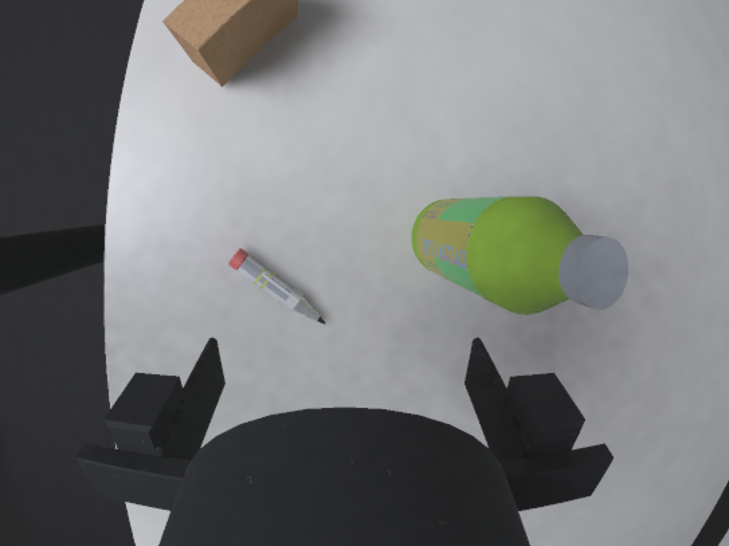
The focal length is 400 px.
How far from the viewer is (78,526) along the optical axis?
1.21 meters

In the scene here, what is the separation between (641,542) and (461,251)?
71.7 centimetres

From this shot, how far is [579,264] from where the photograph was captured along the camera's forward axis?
14.0 cm

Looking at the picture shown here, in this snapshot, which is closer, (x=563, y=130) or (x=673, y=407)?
(x=563, y=130)

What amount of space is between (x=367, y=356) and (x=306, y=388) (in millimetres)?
58

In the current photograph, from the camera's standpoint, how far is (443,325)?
1.101 feet

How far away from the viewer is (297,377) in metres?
0.32

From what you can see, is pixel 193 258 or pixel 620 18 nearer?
pixel 193 258

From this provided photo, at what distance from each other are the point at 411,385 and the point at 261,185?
8.32 inches

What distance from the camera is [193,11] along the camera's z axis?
0.19 meters

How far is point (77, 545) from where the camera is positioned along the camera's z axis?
122.6 centimetres

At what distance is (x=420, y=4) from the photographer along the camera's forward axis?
287 mm

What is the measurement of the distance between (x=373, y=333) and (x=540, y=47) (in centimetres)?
30.8

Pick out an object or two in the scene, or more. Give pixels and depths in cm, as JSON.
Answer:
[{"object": "marker", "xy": [271, 285], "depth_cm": 29.1}, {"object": "bottle", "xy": [518, 252], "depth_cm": 17.4}, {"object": "box", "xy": [236, 12], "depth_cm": 19.6}]

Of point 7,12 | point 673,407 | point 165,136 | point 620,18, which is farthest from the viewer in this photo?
point 7,12

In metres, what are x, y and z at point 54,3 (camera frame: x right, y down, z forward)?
(-1.107, -0.990, 0.885)

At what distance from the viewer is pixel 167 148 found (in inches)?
10.87

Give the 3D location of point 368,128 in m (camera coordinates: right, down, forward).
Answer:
(0.004, -0.114, 0.299)
